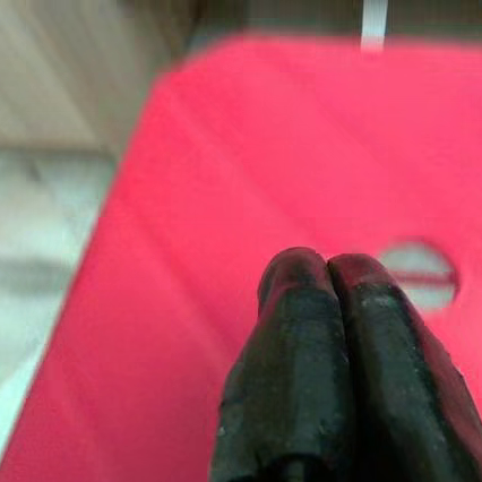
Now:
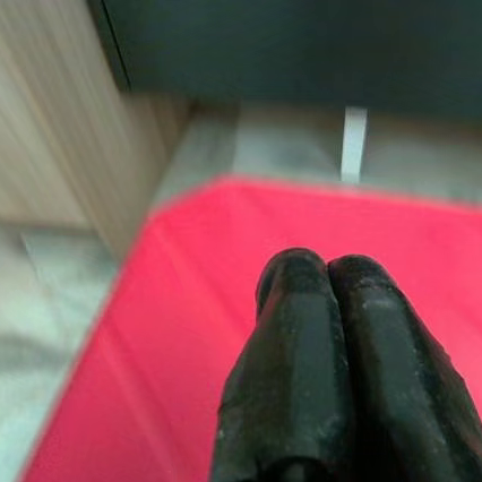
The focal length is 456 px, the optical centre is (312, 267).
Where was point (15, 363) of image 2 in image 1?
[44, 289]
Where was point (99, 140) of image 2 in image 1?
[99, 49]
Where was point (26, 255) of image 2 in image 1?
[42, 182]
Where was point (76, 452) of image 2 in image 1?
[90, 330]
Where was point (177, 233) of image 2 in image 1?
[184, 102]
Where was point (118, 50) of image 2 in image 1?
out of view
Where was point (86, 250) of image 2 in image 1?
[101, 174]
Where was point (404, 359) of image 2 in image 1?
on the gripper
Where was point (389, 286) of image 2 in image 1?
on the gripper
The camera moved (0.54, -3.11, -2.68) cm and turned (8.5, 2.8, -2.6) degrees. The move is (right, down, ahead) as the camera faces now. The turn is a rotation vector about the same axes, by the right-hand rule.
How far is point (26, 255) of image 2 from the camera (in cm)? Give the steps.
Match in image 1: (42, 182)
Lens distortion: small
Without the rotation = (42, 182) rotated by (-8.5, -2.8, 2.6) degrees = (19, 236)
Parallax in y = 236 - 255 = -19 px
Pixels from centre = 236 - 267 = -31 px
Depth = (focal length × move down - pixels from centre × move ahead) / parallax = (456 × (-3.11) - (-31) × (-2.68)) / (-19) = (-1418.16 - 83.08) / (-19) = -1501.24 / (-19) = 79.0 cm
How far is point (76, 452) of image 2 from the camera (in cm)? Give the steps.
Match in image 1: (90, 330)
Lens distortion: small
Without the rotation = (90, 330) rotated by (-8.5, -2.8, 2.6) degrees = (50, 392)
Parallax in y = 392 - 452 = -60 px
Pixels from centre = 392 - 267 = 125 px
Depth = (focal length × move down - pixels from centre × move ahead) / parallax = (456 × (-3.11) - 125 × (-2.68)) / (-60) = (-1418.16 - (-335)) / (-60) = -1083.16 / (-60) = 18.1 cm
